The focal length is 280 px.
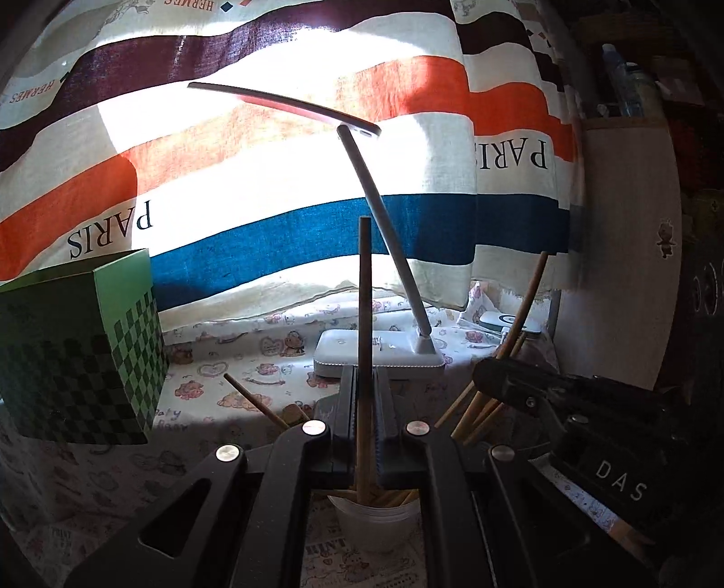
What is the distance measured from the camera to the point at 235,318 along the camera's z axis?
0.288 metres

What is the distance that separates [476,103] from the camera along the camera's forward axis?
0.857 feet

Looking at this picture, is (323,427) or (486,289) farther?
(486,289)

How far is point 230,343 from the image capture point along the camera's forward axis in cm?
28.8

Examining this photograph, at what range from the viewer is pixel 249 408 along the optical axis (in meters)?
0.210

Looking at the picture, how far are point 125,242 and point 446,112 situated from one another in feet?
1.168

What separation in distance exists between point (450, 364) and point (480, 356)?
49 mm

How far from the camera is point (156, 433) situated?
0.541 feet

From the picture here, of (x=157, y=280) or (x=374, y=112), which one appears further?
(x=157, y=280)

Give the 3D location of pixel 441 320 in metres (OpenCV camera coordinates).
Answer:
(0.120, 0.026, 0.398)

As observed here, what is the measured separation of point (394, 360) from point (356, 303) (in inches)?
4.65

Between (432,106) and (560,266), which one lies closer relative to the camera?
(432,106)

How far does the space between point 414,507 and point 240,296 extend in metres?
0.268

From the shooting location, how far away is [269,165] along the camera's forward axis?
25.7 cm

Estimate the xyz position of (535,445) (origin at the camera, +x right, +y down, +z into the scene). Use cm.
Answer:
(31.2, 25.5, 37.4)

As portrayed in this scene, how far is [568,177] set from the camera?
0.288 metres

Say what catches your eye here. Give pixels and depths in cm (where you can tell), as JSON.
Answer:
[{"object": "white desk lamp", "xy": [380, 357], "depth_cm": 26.4}, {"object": "translucent plastic cup", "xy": [378, 519], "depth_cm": 16.0}, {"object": "printed tablecloth", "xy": [253, 389]}, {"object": "striped curtain", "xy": [316, 235], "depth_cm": 30.5}, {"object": "green checkered box", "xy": [77, 353]}]

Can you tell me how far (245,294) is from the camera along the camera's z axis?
0.953 ft
